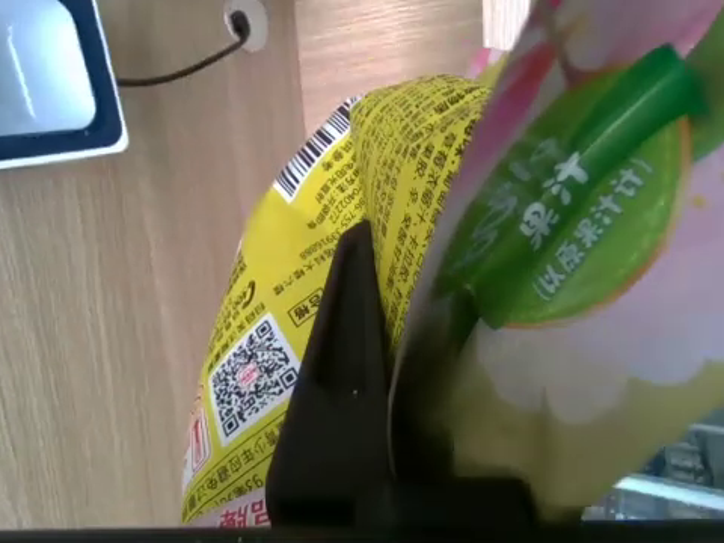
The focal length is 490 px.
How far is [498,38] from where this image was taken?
0.802ft

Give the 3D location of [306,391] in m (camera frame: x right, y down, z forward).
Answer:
(-0.009, 0.020, 0.081)

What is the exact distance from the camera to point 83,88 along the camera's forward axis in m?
0.280

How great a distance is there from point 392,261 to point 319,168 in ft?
0.188

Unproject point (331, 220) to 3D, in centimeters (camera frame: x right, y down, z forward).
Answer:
(-0.8, -1.3, 12.9)

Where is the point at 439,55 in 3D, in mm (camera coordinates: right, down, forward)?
(60, -166, 378)

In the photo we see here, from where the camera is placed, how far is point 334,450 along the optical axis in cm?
7.1

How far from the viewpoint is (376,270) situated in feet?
0.332

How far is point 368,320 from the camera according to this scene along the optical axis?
91 millimetres

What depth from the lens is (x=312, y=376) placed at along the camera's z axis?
83 mm

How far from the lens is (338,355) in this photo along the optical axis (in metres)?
0.087

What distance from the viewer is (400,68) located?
395 millimetres

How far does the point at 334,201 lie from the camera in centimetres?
13.1
